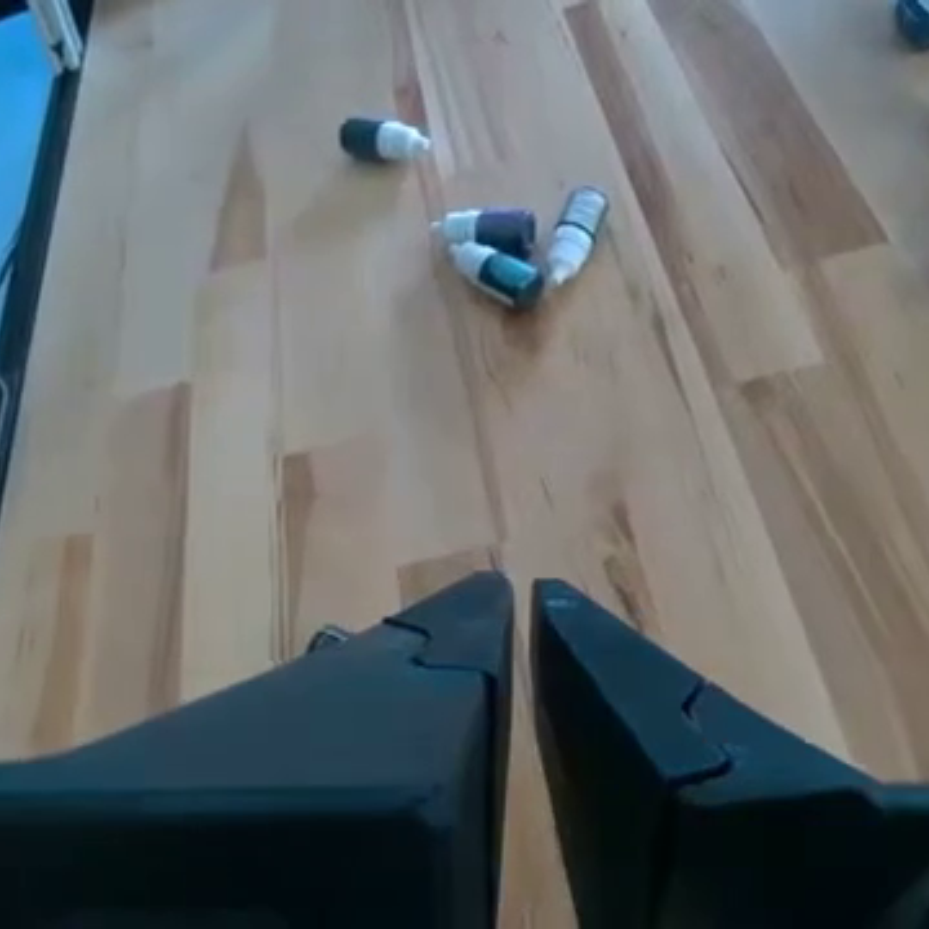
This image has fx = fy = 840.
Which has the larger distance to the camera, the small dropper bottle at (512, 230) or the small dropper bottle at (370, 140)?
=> small dropper bottle at (370, 140)
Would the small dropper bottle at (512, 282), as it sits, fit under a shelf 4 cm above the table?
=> Yes.
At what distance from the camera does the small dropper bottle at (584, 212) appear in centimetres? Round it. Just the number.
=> 36
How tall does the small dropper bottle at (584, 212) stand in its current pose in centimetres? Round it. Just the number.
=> 2
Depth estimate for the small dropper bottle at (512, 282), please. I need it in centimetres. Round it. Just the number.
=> 36
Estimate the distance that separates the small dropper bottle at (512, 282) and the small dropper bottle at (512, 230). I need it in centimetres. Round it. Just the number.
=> 3
